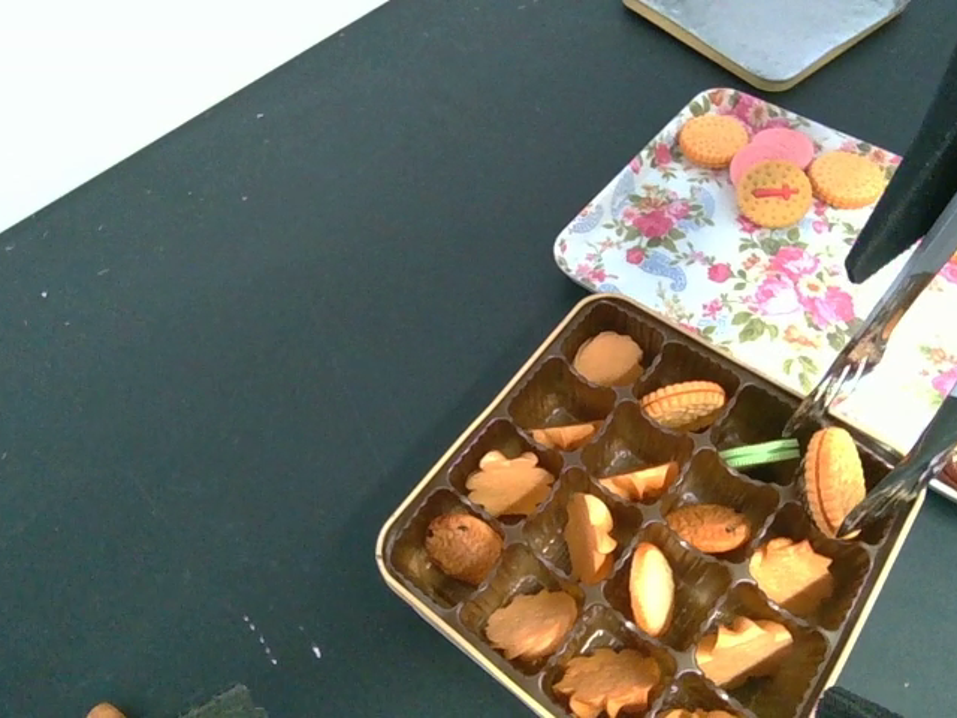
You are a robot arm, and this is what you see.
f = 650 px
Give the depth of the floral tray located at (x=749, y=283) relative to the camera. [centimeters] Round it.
40 centimeters.
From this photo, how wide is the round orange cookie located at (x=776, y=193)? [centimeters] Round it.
5 centimeters.
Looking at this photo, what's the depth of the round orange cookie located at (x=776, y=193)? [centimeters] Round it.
42 centimeters.
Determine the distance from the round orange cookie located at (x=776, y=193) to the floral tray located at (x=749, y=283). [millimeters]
68 millimeters.
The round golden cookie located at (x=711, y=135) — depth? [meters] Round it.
0.46 meters.
